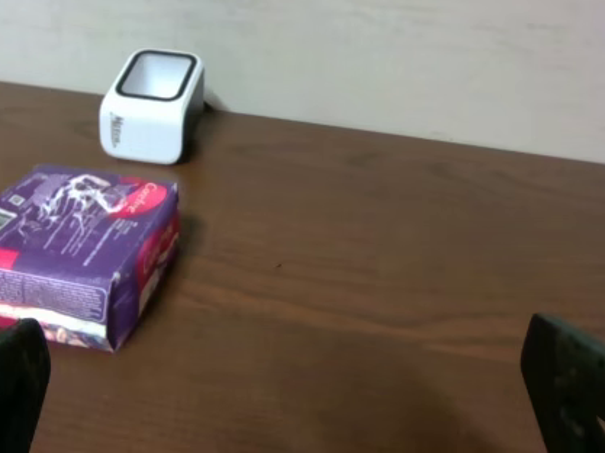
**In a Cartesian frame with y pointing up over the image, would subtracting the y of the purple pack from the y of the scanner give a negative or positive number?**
positive

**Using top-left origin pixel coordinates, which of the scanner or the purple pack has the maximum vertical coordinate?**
the purple pack

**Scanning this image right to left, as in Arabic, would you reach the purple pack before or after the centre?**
after

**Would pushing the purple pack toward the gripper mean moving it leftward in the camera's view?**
no

